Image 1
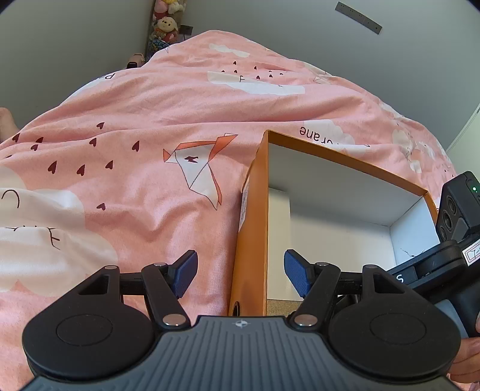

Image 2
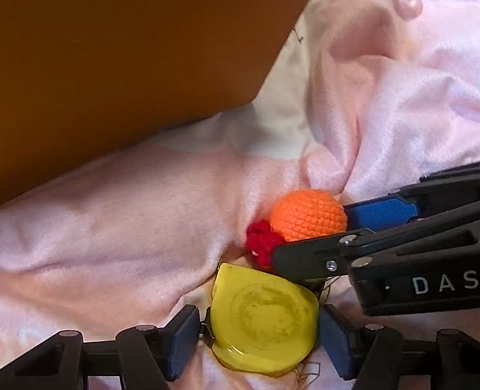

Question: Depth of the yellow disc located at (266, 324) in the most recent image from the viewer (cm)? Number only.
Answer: 14.2

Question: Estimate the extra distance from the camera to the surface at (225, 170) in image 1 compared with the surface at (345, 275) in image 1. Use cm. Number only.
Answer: 22.1

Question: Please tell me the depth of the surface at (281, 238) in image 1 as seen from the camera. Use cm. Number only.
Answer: 26.2

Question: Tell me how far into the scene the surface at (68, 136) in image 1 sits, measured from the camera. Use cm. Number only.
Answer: 22.4

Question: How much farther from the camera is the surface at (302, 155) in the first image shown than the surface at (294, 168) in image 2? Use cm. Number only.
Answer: 4.6

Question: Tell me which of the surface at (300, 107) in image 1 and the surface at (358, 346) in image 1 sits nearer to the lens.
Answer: surface at (358, 346) in image 1

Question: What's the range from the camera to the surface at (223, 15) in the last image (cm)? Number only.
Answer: 13.5

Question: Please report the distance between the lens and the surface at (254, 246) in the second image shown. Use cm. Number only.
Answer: 17.7

